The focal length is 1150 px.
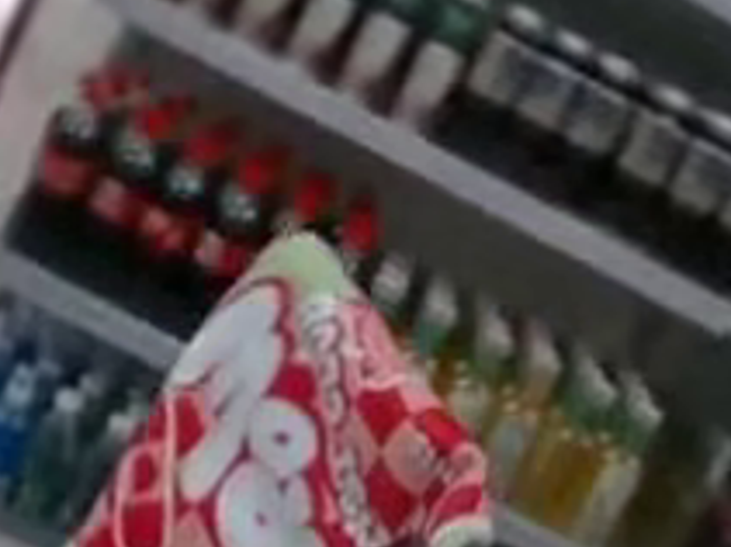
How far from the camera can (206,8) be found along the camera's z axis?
1399 millimetres

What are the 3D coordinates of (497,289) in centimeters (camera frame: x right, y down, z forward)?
(19.7, 2.4, 171.0)

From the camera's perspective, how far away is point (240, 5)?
55.15 inches

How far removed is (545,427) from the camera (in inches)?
56.93

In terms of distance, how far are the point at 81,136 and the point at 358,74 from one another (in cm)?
34.6

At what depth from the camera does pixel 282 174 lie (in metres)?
1.515

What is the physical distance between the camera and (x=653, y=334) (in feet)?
5.597

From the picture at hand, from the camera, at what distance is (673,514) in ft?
4.496

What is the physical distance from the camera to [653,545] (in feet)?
4.531

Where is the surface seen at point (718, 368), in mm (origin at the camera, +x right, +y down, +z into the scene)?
(434, 117, 1395)

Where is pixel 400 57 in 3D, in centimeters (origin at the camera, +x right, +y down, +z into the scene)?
(4.3, -26.5, 140.9)

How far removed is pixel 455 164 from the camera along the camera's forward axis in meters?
1.373

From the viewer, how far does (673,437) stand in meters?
1.435
